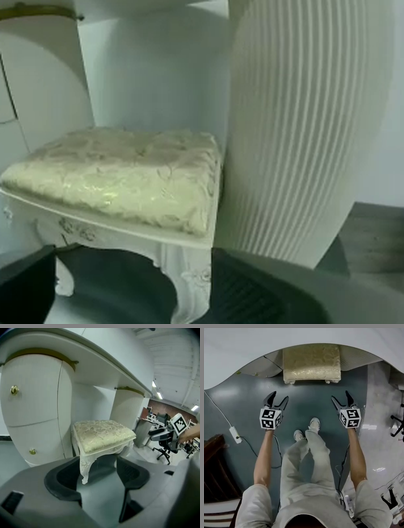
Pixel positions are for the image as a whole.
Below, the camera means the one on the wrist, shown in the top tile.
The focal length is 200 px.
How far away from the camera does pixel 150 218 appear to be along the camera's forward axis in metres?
0.194

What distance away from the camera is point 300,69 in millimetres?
243

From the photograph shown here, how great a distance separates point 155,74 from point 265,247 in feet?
2.135

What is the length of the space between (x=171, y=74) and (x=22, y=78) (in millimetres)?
506

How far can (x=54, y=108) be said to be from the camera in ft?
1.245

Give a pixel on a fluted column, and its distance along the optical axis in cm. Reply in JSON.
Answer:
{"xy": [305, 93], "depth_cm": 25.5}

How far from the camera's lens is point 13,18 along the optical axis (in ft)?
0.748

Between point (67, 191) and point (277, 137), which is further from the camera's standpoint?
point (277, 137)

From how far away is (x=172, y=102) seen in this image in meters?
0.743

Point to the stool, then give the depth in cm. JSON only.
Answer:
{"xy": [121, 178], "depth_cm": 22.6}

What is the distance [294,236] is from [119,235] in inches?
12.03

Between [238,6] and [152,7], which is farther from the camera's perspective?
[152,7]

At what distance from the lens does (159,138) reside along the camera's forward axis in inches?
13.32

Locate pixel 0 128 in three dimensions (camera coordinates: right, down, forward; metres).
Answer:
(-0.452, -0.077, 0.294)

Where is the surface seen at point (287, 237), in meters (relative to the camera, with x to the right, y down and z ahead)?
(0.161, 0.134, 0.364)

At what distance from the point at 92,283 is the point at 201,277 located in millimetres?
461

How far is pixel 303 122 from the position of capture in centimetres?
27.2

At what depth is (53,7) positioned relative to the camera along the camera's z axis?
0.298 metres

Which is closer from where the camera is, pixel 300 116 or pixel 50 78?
pixel 300 116
